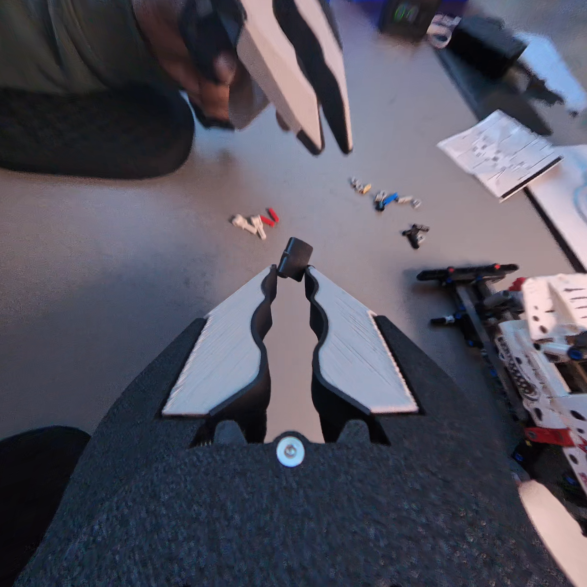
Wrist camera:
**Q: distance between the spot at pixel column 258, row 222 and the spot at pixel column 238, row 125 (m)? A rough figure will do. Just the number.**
0.08

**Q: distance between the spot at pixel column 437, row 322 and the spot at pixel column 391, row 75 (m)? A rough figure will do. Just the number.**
0.37

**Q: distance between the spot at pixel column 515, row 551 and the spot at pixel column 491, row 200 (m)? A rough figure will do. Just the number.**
0.35

